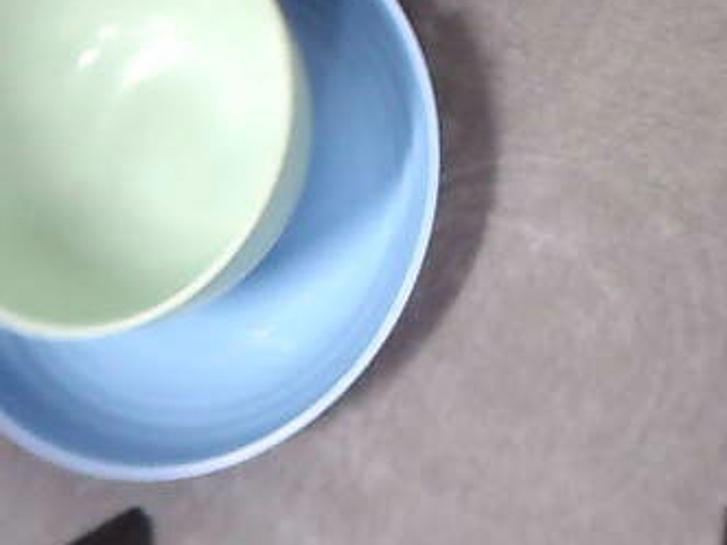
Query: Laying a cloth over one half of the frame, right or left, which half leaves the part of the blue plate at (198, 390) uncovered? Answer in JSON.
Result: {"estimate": "right"}
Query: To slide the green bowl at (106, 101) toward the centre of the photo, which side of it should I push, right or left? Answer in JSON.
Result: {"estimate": "left"}
